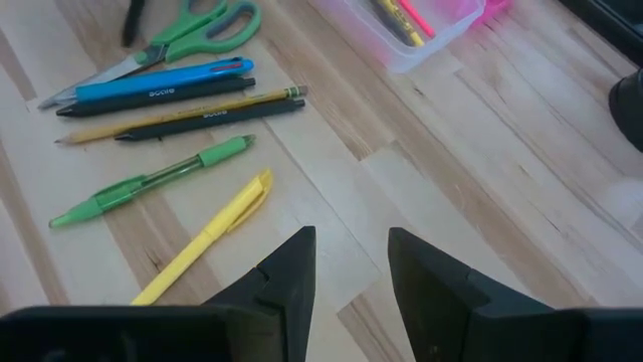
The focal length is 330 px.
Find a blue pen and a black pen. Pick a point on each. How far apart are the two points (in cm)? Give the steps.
Blue pen: pixel (233, 66), depth ≈ 27.1 cm
Black pen: pixel (177, 94), depth ≈ 25.4 cm
Gap across the image ≈ 4.8 cm
Depth gap = 27.1 - 25.4 = 1.7 cm
Distance = sqrt(gap across the image^2 + depth gap^2) = sqrt(4.8^2 + 1.7^2) = 5.1 cm
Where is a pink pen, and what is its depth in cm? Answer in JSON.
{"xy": [418, 19], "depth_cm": 34.5}
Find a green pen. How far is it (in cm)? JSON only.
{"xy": [119, 194], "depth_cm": 21.3}
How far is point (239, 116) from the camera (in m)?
0.258
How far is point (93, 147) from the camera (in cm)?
23.2
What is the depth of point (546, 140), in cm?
32.1
